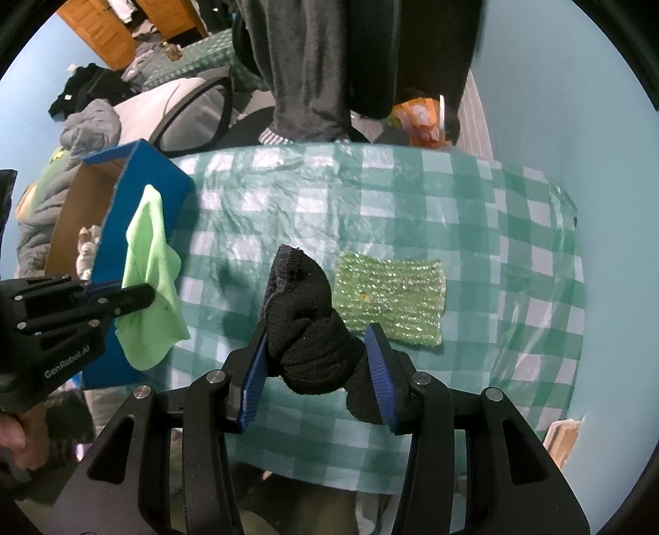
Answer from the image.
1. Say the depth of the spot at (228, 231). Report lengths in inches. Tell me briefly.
It's about 11 inches away.
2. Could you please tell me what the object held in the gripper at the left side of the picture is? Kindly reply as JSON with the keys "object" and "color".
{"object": "cloth", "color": "light green"}
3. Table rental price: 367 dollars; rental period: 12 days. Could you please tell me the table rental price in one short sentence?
The table rental price is 367 dollars.
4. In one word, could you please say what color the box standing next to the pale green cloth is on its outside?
Blue
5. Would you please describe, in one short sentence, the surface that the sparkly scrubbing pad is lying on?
It is lying on a table covered with a green and white checkered plastic tablecloth.
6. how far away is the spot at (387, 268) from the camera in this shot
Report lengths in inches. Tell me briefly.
Its depth is about 9 inches.
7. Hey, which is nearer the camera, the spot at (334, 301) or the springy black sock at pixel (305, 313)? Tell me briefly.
The springy black sock at pixel (305, 313) is nearer the lens.
